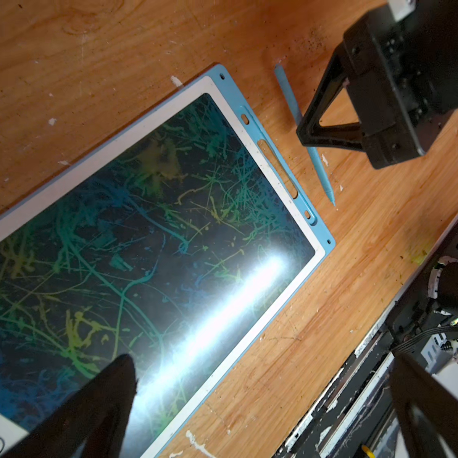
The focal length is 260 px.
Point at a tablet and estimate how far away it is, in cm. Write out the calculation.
Pixel: (150, 260)
Endpoints: (25, 198), (183, 423)
Apparent size = √((183 - 25)² + (423 - 198)²) = 275 px
Real size ≈ 19.3 cm
Distance = focal length · real size / apparent size = 260 · 19.3 / 275 = 18.2 cm
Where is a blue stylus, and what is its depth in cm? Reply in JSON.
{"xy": [280, 73], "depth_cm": 23.1}
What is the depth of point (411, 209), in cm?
31.9
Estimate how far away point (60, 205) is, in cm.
16.8
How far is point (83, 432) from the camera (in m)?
0.071
